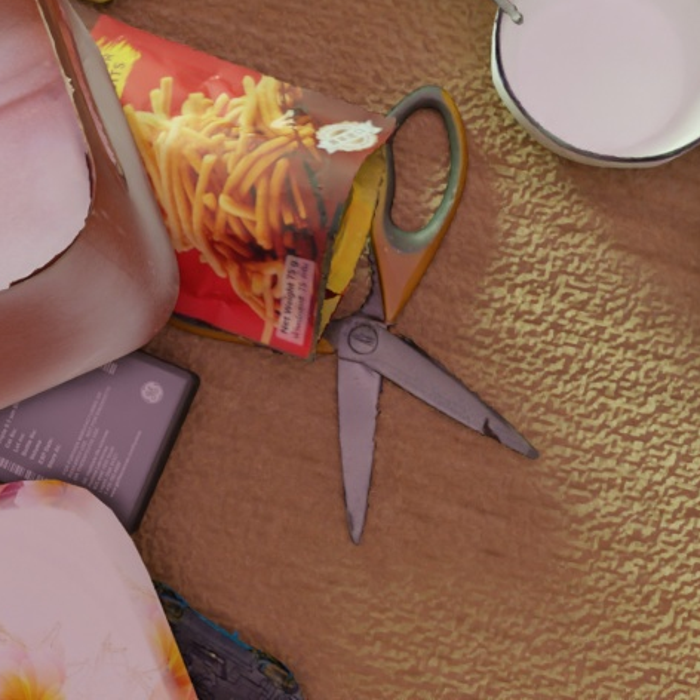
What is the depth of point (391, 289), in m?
0.650
